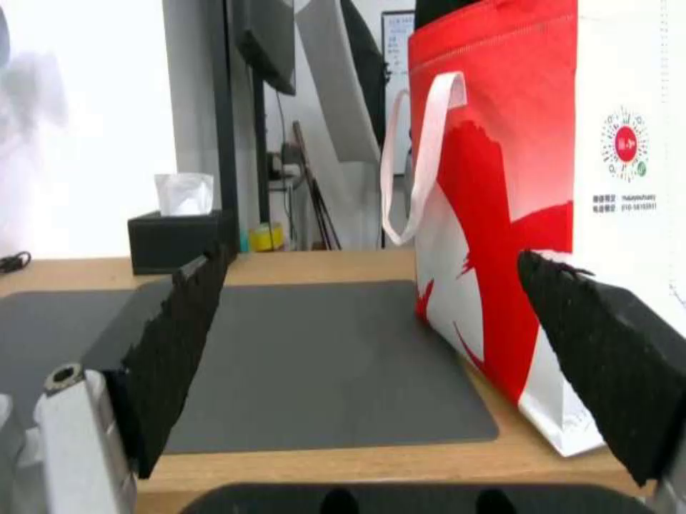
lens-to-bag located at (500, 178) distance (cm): 29.1
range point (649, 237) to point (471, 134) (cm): 14.8
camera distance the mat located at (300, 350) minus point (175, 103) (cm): -42.1
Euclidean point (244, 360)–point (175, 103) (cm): 66.3
